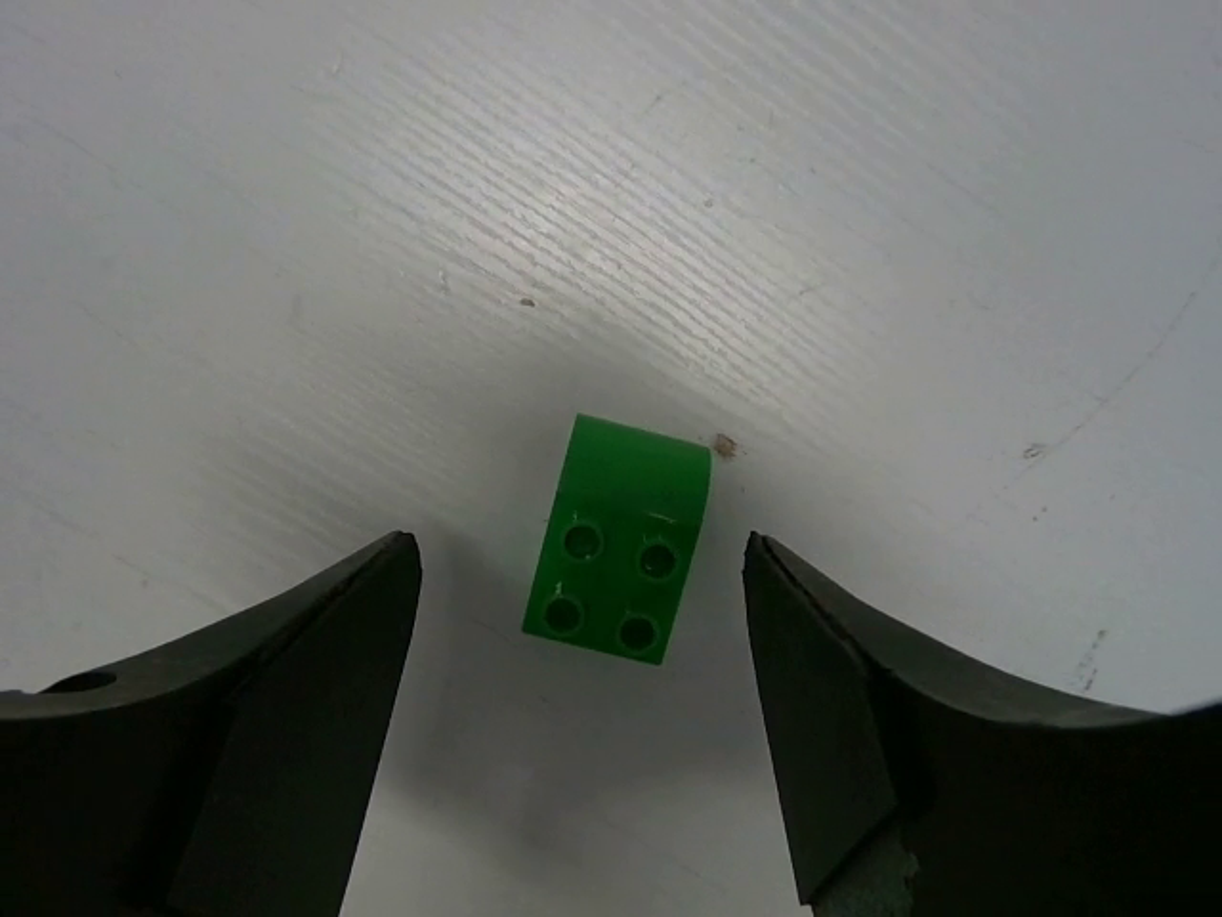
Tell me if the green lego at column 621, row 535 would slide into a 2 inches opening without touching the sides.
Yes.
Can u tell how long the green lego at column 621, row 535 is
Around 5 centimetres, longest side.
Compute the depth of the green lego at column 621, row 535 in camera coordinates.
16 centimetres from the camera.
